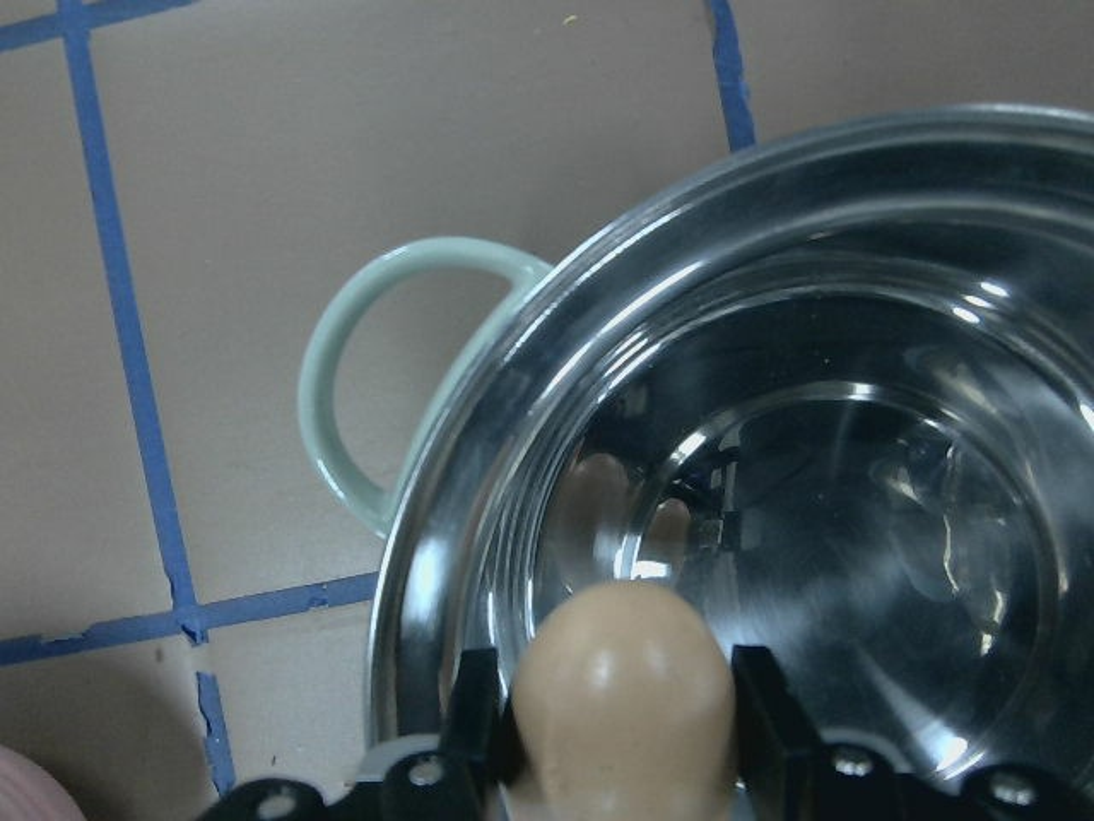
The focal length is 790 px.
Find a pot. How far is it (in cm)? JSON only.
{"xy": [795, 401], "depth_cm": 23.6}
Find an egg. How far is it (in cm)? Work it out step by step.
Pixel: (624, 700)
Edges: (511, 701), (734, 701)
Size in pixels = 734 - 511 = 223 px
Actual size ~ 4.0 cm
Distance = focal length * actual size / size in pixels = 790 * 4.0 / 223 = 14.2 cm
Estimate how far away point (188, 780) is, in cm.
30.8
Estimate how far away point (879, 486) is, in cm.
24.3
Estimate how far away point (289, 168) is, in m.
0.297
